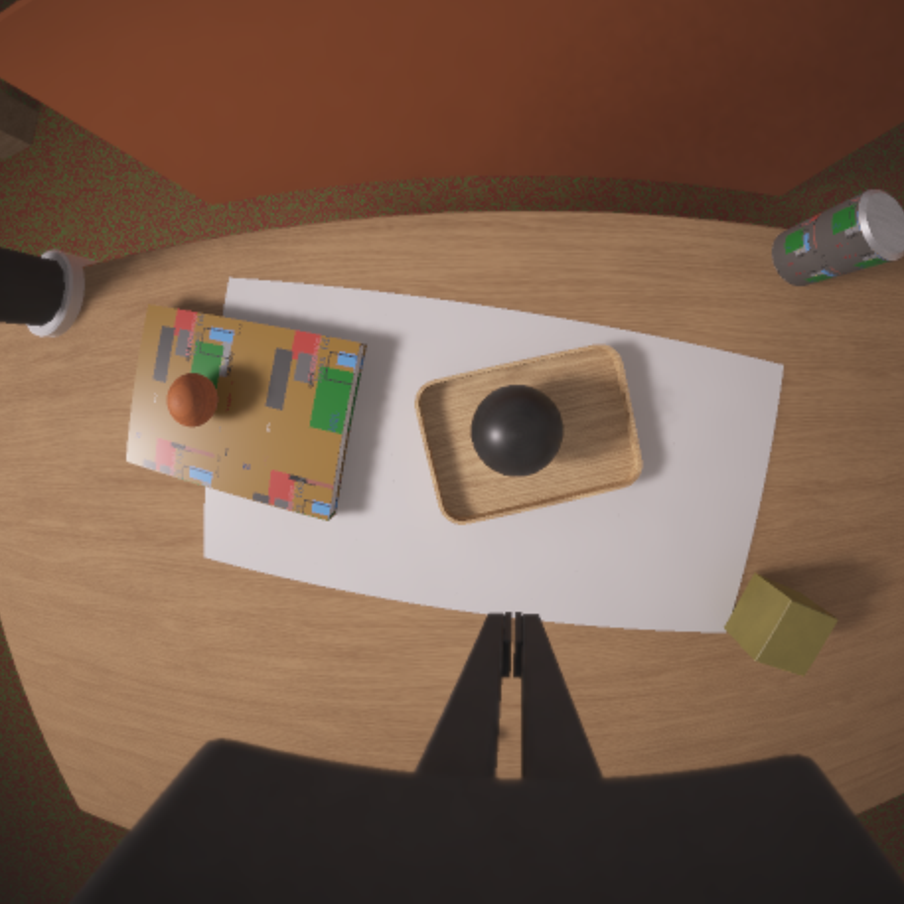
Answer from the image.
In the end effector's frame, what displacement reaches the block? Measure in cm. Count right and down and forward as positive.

21.7, 12.3, 21.8

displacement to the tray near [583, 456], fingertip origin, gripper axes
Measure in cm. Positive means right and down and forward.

5.3, -1.2, 27.3

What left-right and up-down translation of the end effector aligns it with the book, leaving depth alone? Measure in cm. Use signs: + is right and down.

-20.6, -5.1

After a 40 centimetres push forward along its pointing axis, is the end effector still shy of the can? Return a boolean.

False

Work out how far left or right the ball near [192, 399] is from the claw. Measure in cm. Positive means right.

-24.2

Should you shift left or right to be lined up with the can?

right

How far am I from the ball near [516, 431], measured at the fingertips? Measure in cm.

20.7

